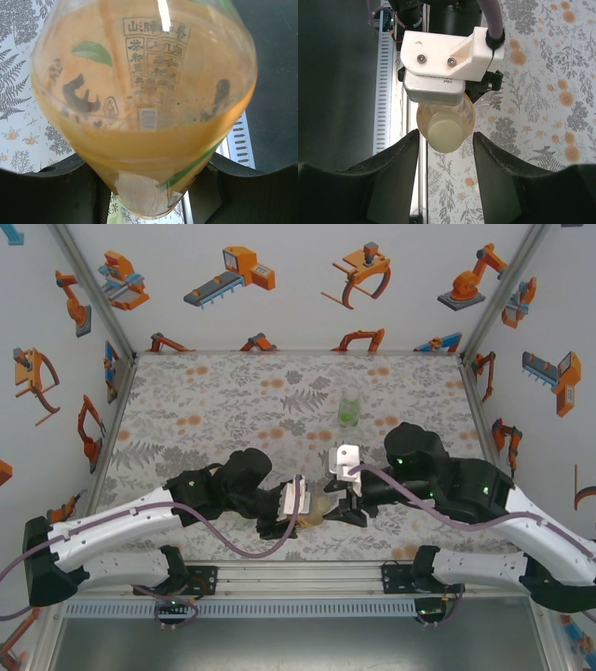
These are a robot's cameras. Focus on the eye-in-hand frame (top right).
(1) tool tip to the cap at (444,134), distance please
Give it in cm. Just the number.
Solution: 0.3
